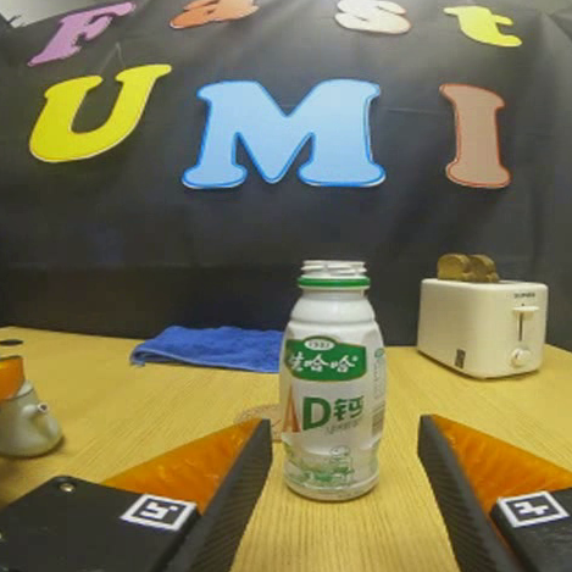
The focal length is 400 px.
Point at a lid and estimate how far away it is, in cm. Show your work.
Location: (326, 273)
Edges: (301, 273), (365, 273)
Apparent span = 365 − 301 = 64 px
Physical span ≈ 3.3 cm
Distance = focal length × physical span ÷ apparent span = 400 × 3.3 ÷ 64 = 20.6 cm
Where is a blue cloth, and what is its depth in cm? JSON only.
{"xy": [228, 346], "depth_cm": 56.9}
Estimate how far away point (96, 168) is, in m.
0.656
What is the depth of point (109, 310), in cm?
68.1
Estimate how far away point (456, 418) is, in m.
0.340
